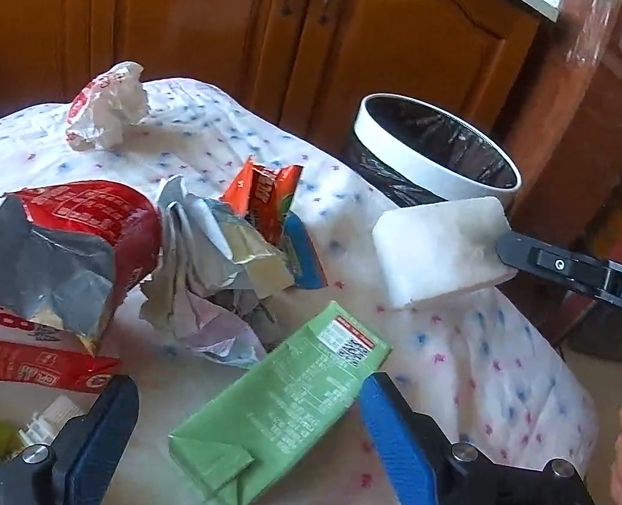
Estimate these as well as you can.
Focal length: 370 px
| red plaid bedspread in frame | No |
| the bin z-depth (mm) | 319 |
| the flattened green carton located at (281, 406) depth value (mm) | 113 |
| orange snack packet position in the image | (266, 196) |
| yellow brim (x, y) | No yellow brim in view |
